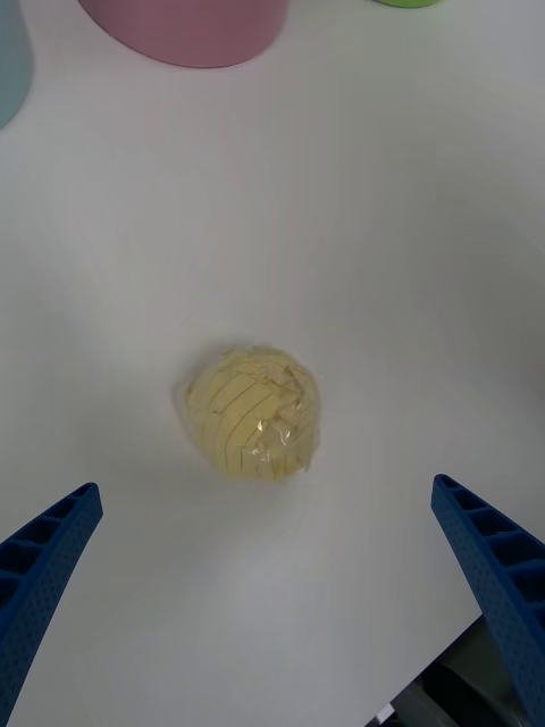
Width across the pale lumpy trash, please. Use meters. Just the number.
0.063
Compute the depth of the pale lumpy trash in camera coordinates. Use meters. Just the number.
0.191
